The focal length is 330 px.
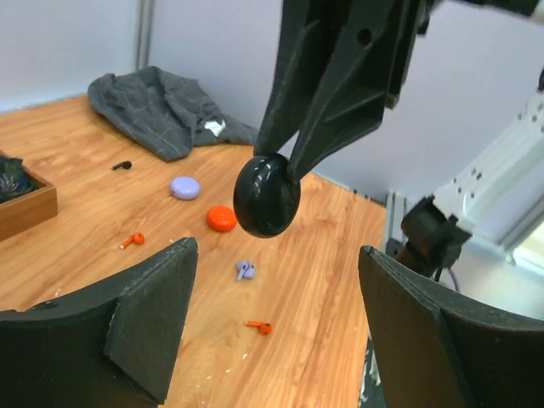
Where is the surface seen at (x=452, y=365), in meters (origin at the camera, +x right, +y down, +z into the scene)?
(0.036, 0.032, 0.066)

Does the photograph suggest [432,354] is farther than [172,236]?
No

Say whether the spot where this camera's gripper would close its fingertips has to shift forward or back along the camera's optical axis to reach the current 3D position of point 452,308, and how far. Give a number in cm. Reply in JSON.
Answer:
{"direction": "back", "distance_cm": 7.3}

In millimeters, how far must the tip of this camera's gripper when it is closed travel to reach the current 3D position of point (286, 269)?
362

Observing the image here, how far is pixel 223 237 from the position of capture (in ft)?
1.683

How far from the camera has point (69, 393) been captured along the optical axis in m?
0.065

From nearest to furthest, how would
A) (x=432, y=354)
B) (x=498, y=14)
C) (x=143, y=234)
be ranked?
(x=432, y=354), (x=143, y=234), (x=498, y=14)

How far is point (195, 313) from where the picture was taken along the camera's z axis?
0.396 metres

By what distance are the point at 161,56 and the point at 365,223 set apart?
668mm

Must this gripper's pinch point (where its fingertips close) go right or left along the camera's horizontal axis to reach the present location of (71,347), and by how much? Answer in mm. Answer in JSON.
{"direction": "left", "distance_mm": 38}

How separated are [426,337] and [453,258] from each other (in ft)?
1.547

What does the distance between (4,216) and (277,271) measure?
34.4 cm

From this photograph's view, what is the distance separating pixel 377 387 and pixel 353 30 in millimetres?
391

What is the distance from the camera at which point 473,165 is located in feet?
1.494

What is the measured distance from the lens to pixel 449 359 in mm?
68

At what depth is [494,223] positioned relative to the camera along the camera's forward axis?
77.3cm

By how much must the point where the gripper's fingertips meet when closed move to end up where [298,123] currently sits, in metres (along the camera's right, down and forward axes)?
(0.015, -0.072, 0.064)

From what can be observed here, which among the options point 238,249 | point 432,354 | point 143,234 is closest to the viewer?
point 432,354

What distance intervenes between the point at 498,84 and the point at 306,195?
0.443 meters

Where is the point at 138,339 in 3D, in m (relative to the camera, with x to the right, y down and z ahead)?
(-0.038, 0.036, 0.090)

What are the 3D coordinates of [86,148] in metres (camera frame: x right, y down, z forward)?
(-0.336, -0.103, 0.579)

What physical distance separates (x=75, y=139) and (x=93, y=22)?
0.970ft

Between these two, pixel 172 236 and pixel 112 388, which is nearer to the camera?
pixel 112 388

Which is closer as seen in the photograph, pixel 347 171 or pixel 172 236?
pixel 172 236

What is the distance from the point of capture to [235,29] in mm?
768

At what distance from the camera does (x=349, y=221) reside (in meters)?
0.663

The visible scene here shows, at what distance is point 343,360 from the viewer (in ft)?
1.339
